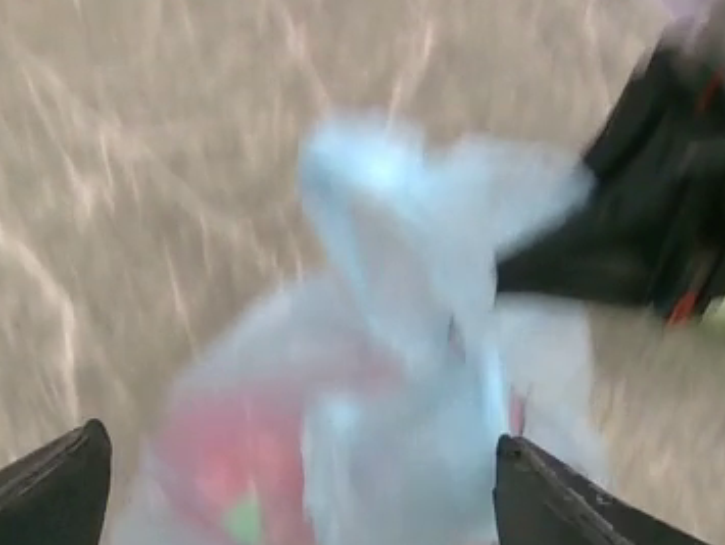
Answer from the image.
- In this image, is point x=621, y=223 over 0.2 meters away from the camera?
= Yes
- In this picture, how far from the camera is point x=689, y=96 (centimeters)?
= 28.8
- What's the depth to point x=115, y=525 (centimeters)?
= 42.1
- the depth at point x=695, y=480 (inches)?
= 22.4
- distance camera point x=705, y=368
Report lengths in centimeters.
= 61.9
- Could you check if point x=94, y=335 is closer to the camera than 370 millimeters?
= No
